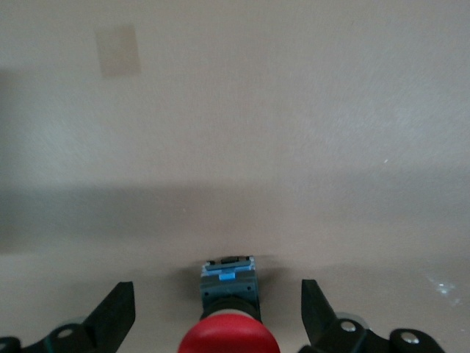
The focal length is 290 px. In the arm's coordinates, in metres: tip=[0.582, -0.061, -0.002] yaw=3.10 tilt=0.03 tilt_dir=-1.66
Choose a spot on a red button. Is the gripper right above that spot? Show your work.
Red button: at (228, 334)
Where the gripper would land: (219, 287)
Offset right in the picture ≈ 0.008 m
Offset up in the picture ≈ 0.007 m (measured in the arm's xy plane; from this camera angle, the point appears below the landing spot)
Picture right, in the arm's axes = (cos(yaw), sin(yaw)) = (cos(3.10), sin(3.10)) = (-0.999, 0.042)
Picture up, in the arm's axes = (-sin(yaw), cos(yaw)) = (-0.042, -0.999)
Move = offset right · picture right + offset up · picture up = 0.008 · (-0.999, 0.042) + 0.007 · (-0.042, -0.999) = (-0.008, -0.007) m
Goal = tip + move = (0.582, -0.061) + (-0.008, -0.007) = (0.574, -0.068) m
Length of the move = √((-0.008)² + (-0.007)²) = 0.011 m
Lined up (within 0.02 m)? 0.011 < 0.02, so yes
